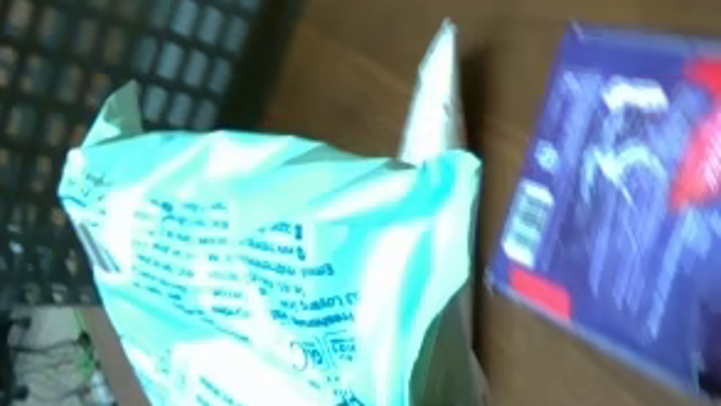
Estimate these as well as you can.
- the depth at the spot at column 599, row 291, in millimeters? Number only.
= 312
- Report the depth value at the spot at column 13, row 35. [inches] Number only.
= 21.8
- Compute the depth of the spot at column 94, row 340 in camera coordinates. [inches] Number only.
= 36.3
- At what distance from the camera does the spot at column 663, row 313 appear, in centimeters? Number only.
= 28.9
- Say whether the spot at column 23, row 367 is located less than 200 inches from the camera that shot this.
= yes
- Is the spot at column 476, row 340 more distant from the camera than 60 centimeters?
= no
